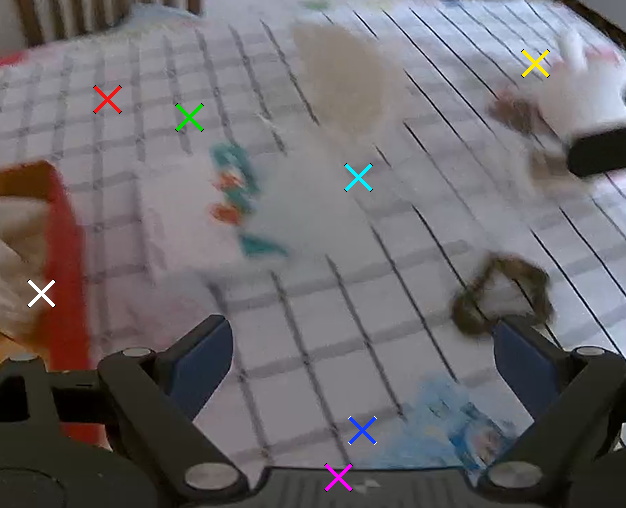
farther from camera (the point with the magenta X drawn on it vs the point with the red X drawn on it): point with the red X drawn on it
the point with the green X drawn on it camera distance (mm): 440
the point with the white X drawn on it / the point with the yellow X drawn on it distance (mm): 549
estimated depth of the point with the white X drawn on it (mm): 275
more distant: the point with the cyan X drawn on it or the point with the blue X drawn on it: point with the cyan X drawn on it
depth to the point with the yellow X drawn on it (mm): 533
